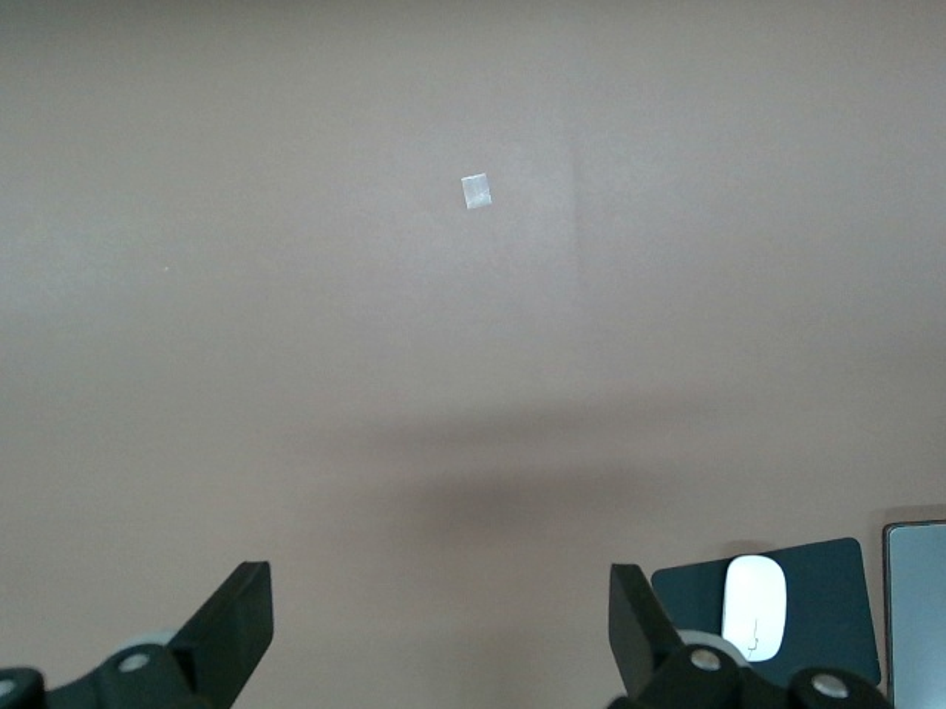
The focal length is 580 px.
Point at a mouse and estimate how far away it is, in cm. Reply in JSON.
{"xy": [754, 606], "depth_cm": 55.9}
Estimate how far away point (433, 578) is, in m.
0.60
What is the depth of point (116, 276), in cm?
59.0
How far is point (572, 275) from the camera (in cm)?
55.3
